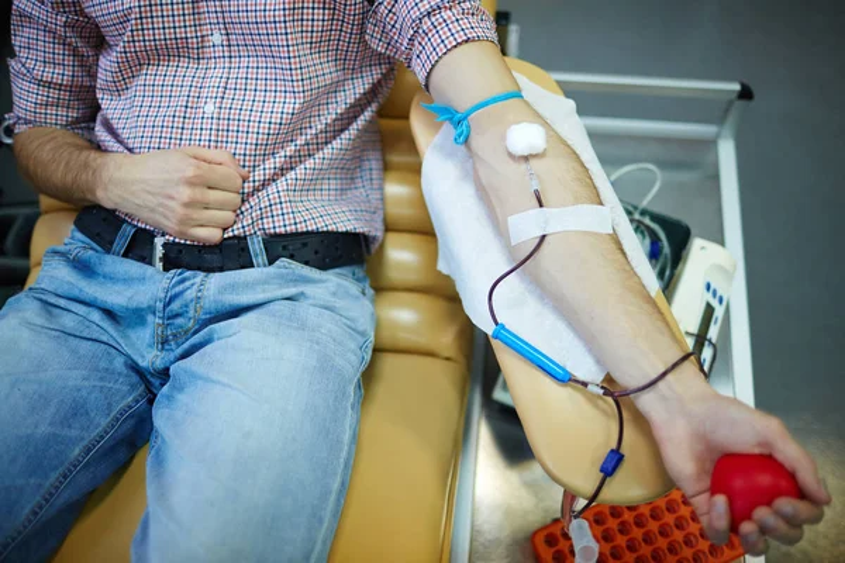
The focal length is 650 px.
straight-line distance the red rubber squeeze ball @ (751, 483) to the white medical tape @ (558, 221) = 23.7 cm
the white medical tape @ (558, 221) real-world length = 8.6 cm
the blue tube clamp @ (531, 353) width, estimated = 1.1 cm
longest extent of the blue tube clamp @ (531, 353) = 7.2 cm
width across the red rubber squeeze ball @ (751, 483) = 5.7 cm
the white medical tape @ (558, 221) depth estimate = 53.6 cm
